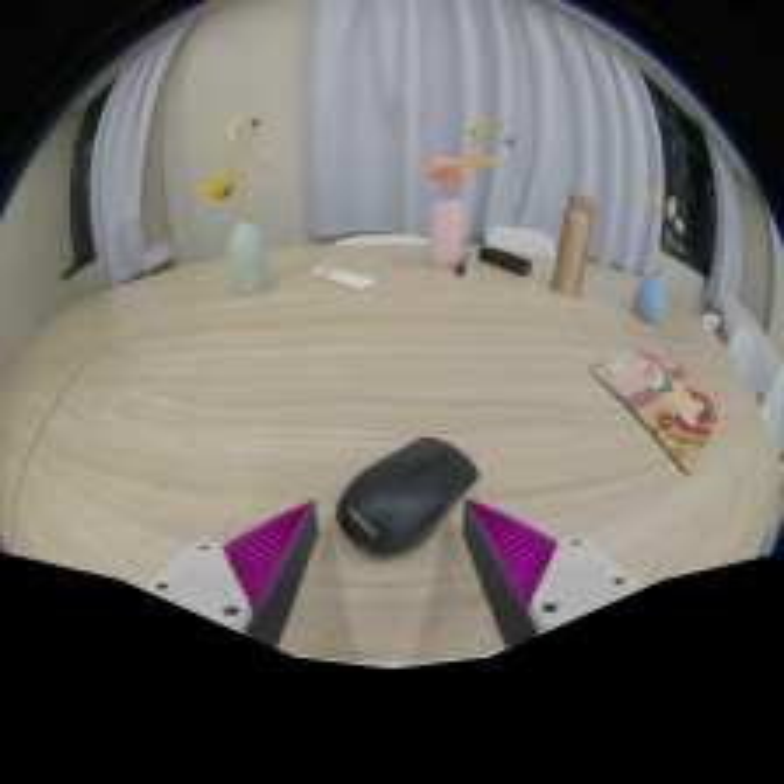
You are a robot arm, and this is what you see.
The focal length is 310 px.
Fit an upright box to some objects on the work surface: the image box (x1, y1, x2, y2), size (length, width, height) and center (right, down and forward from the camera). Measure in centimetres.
black computer mouse: [336, 438, 480, 556], [9.5, 5.2, 3.5], [1.1, 7.0, 19.5] cm

